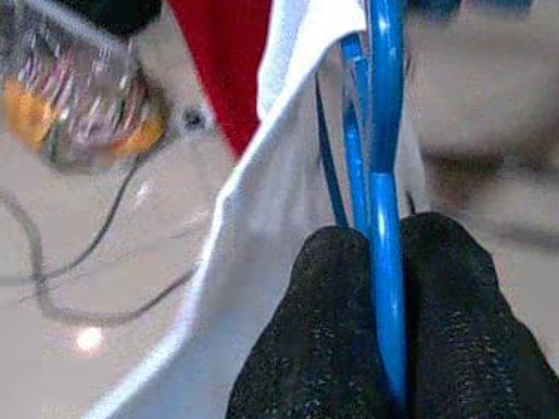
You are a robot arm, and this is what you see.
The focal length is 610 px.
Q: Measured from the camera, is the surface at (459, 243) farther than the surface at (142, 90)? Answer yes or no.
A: no
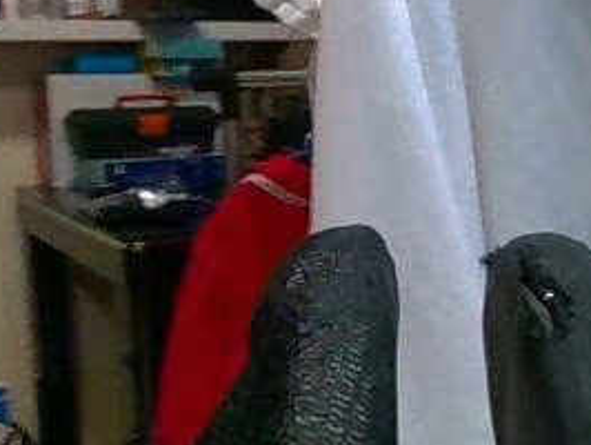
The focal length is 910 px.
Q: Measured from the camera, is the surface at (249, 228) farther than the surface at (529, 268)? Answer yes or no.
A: yes
